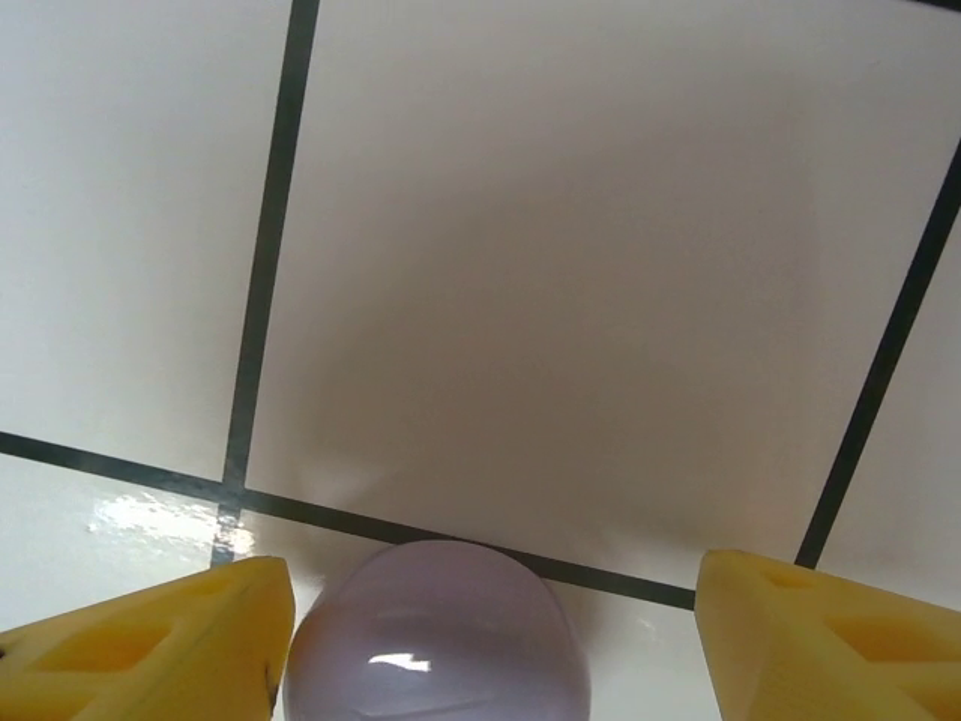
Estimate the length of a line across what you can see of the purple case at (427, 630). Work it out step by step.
Actual span ≈ 4.4 cm
Endpoints: (296, 630), (572, 630)
Span in pixels = 572 - 296 = 276 px
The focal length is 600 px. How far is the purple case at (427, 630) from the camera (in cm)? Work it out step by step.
Distance = focal length × actual span / span in pixels = 600 × 4.4 / 276 = 9.6 cm
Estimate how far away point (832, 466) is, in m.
0.098
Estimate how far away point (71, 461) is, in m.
0.102
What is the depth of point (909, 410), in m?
0.096
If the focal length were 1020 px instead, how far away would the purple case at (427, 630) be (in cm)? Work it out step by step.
Distance = focal length × actual span / span in pixels = 1020 × 4.4 / 276 = 16.3 cm
